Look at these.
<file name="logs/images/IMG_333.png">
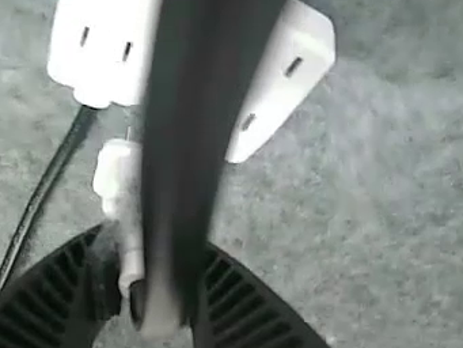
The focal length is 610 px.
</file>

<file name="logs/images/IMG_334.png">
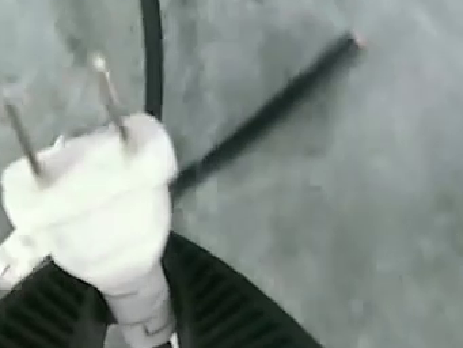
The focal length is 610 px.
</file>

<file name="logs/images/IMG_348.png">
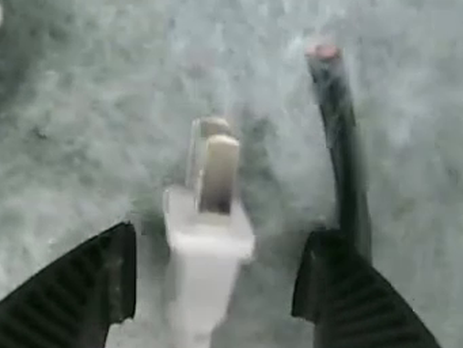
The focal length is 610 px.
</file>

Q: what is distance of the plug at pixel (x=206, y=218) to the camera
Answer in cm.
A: 12.2
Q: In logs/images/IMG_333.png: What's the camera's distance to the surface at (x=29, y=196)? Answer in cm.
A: 21.1
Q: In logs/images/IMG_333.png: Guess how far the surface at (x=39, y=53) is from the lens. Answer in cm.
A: 18.4
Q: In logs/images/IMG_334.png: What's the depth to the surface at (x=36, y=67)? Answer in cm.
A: 13.8
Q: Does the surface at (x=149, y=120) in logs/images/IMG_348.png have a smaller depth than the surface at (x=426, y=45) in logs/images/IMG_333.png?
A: Yes.
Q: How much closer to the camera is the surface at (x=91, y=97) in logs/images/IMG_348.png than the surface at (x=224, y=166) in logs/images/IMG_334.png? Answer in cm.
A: 3.5
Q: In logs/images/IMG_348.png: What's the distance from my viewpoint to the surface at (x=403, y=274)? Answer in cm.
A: 13.6
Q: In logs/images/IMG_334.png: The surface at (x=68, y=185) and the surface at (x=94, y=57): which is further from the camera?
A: surface at (x=94, y=57)
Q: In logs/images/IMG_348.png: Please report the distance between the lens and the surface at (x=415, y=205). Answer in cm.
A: 12.9
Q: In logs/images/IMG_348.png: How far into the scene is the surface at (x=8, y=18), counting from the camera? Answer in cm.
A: 10.8
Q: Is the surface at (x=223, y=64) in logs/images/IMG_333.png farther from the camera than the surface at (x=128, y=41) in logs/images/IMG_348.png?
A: No.
